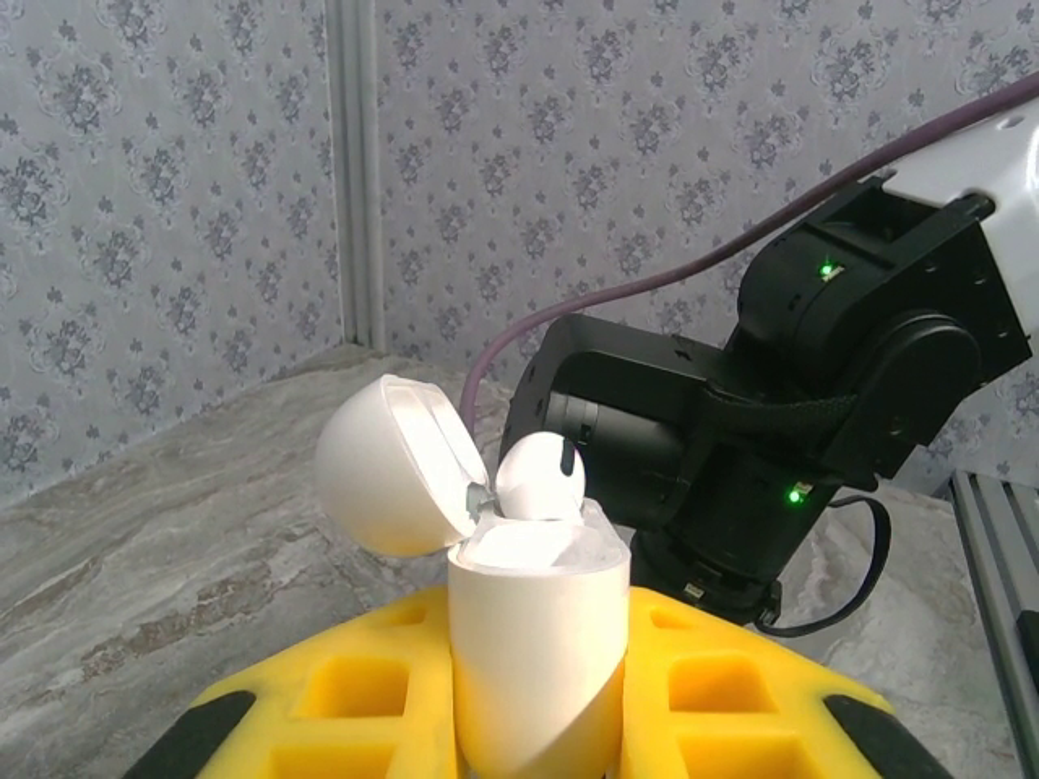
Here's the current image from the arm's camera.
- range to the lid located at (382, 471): 6.7 cm
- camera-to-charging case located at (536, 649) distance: 6.5 cm
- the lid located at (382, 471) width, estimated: 2.1 cm
